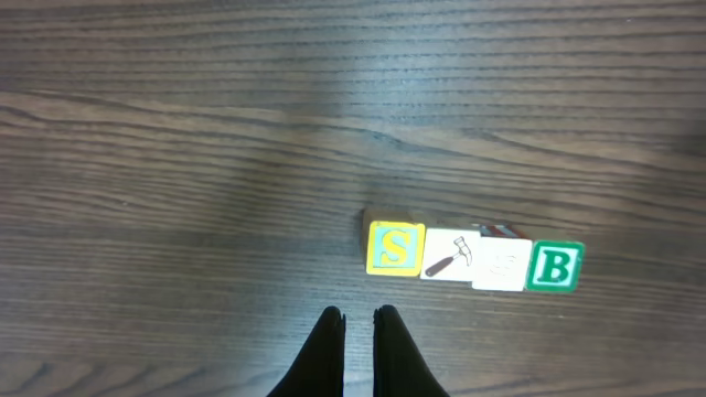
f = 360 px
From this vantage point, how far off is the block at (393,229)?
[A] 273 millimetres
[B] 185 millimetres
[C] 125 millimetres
B
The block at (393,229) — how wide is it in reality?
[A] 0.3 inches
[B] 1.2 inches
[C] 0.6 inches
B
